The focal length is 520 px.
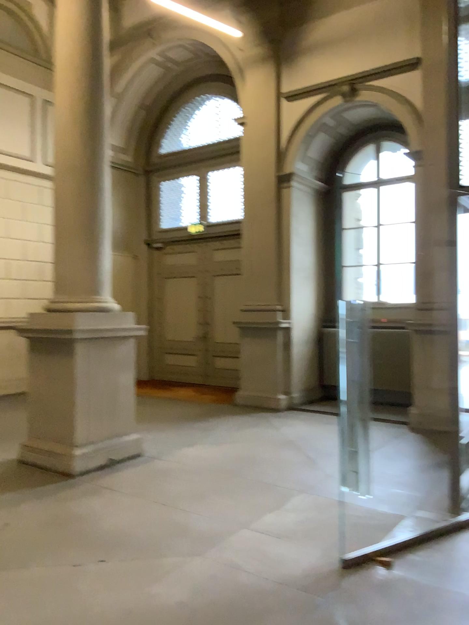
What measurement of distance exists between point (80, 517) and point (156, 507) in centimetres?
53

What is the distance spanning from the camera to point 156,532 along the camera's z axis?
11.3 feet

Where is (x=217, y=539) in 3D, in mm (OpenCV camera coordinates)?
(-115, 1451, 3322)

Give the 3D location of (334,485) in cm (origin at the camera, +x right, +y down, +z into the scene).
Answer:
(82, 146, 436)

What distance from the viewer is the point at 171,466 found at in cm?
478

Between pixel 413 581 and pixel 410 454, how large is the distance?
227cm

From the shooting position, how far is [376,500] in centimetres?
394

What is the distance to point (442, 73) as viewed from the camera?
376 cm

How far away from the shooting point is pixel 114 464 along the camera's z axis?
16.0 ft

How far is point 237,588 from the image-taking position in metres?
2.77

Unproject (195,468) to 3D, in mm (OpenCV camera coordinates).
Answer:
(-359, 1417, 4699)

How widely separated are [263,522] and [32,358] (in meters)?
2.74

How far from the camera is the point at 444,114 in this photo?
375 cm

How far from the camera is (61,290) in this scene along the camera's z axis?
495 centimetres

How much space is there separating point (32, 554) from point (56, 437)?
1.72 meters

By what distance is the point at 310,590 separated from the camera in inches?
108
